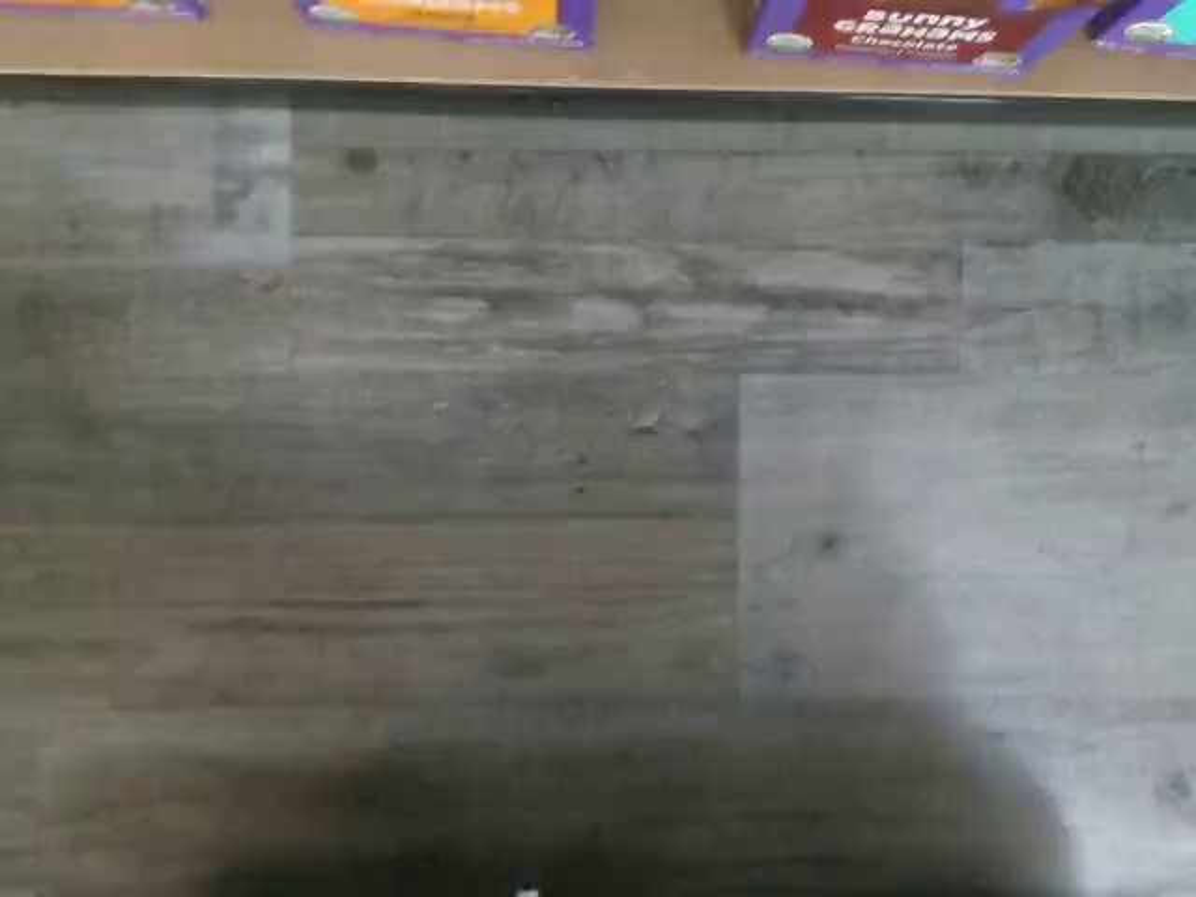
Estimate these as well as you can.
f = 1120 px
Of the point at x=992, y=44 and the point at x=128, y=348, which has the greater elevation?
the point at x=992, y=44
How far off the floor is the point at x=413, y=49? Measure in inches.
about 2.8 inches
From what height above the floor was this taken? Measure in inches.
about 24.9 inches
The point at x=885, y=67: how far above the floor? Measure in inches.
about 3.0 inches
